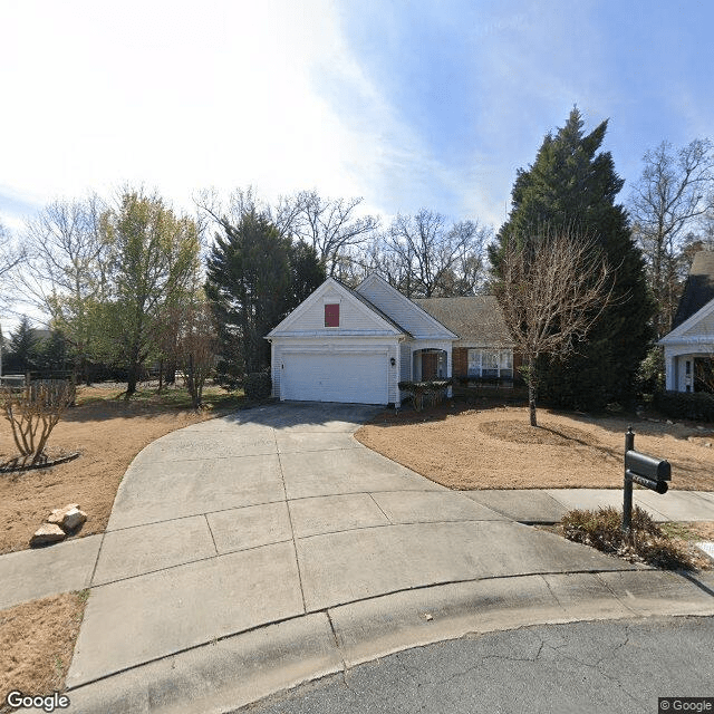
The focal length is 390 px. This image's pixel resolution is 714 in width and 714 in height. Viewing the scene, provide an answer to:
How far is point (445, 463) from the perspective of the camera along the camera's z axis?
783cm

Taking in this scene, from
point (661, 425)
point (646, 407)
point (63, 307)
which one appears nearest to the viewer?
point (661, 425)

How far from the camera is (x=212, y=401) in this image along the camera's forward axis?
19.3m

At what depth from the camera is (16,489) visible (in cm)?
667

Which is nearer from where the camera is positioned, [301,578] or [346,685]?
[346,685]

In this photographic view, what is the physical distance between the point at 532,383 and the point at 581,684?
33.5ft

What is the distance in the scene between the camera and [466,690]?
2705mm

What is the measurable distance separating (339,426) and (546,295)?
278 inches

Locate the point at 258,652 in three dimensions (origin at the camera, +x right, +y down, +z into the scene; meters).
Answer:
(-0.77, 2.29, 3.06)

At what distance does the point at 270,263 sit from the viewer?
69.9 feet

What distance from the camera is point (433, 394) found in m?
16.8

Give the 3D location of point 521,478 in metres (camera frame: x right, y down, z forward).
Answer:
(2.93, 2.16, 7.03)

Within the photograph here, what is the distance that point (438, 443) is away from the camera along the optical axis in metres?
9.78

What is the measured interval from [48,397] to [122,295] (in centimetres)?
1204

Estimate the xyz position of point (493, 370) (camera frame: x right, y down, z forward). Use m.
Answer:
(7.19, 0.73, 20.73)

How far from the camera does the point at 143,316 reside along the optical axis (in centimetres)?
2078

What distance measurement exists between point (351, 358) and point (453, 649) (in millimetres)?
14108

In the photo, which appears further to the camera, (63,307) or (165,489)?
(63,307)

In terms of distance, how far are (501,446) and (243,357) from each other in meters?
15.3

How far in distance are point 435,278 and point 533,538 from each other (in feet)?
122

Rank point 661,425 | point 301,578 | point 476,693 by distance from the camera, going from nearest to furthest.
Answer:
1. point 476,693
2. point 301,578
3. point 661,425

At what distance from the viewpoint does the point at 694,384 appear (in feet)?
53.7
